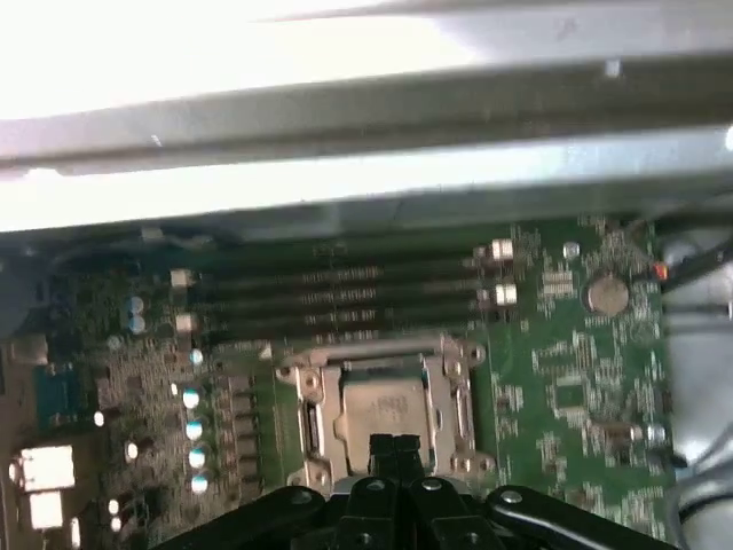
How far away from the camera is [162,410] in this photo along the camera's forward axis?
0.222m

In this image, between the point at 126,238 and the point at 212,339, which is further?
the point at 212,339

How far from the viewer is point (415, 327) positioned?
222 mm

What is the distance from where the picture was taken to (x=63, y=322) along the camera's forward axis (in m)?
0.213

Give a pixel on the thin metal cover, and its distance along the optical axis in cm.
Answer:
[460, 394], 21.8 cm

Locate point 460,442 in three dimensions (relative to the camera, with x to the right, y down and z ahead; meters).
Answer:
(0.047, 0.078, 0.219)

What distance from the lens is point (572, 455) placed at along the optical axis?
0.740 feet

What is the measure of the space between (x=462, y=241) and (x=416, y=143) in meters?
0.153

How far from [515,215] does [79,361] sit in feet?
0.733

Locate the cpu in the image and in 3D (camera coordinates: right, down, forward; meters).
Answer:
(383, 406), at (0.009, 0.060, 0.215)

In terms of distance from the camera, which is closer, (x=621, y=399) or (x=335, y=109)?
(x=335, y=109)

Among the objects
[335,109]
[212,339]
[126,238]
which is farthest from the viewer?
[212,339]

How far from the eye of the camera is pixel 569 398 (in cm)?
22.5

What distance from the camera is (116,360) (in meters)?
0.221

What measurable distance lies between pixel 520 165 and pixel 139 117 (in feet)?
0.204

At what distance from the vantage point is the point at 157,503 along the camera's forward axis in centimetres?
22.1

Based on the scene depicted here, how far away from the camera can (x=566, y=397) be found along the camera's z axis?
0.225m

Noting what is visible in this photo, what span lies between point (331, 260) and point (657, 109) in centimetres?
16.2

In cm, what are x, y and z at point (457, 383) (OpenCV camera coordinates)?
(4.5, 5.0, 21.9)
